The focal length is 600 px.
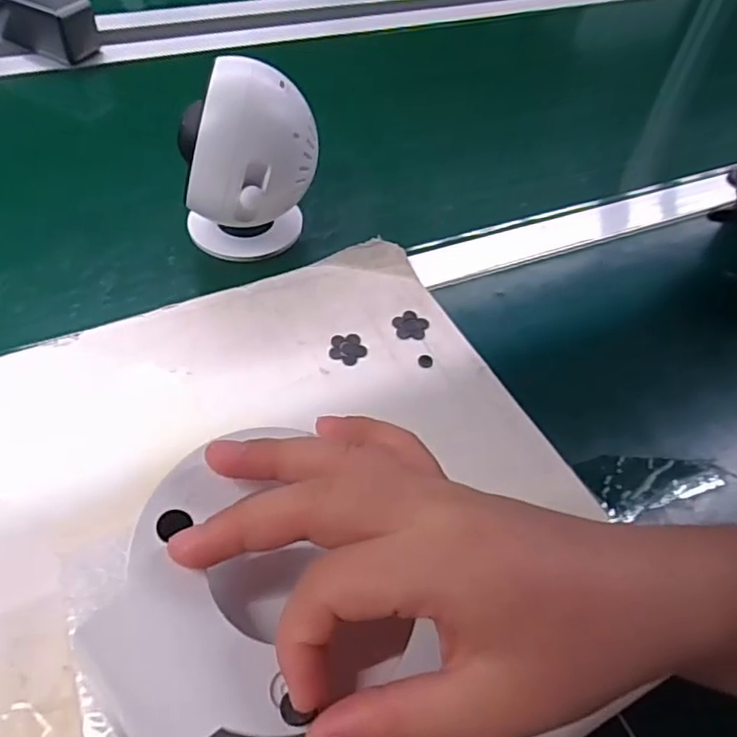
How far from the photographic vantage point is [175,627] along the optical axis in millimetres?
174

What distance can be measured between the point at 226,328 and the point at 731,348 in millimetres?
387

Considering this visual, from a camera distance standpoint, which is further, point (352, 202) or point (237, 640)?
point (352, 202)

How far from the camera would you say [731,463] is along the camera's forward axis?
399 mm

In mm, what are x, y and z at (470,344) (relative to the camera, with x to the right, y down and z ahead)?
(73, -18, 436)

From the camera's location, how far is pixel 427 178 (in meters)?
0.588

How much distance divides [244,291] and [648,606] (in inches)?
13.78

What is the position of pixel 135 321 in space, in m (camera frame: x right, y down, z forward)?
(-0.165, -0.034, 0.427)

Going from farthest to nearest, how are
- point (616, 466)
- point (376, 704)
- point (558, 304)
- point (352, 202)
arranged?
point (352, 202), point (558, 304), point (616, 466), point (376, 704)

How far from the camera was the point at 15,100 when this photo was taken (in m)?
0.669

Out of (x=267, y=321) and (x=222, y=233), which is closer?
(x=267, y=321)

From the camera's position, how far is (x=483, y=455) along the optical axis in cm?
37.4

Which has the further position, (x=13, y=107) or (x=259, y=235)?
(x=13, y=107)

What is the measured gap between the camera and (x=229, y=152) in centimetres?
40.1

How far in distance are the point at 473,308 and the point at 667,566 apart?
11.82 inches

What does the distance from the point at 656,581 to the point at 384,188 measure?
453mm

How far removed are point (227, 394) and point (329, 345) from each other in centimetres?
8.2

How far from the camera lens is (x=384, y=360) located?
0.424 m

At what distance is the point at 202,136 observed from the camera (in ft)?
1.303

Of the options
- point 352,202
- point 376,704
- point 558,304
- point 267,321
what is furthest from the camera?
point 352,202

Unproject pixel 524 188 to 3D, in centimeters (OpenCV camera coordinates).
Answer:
(15.0, -17.4, 58.4)

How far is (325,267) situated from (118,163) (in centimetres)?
40.8

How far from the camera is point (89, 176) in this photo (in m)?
0.726
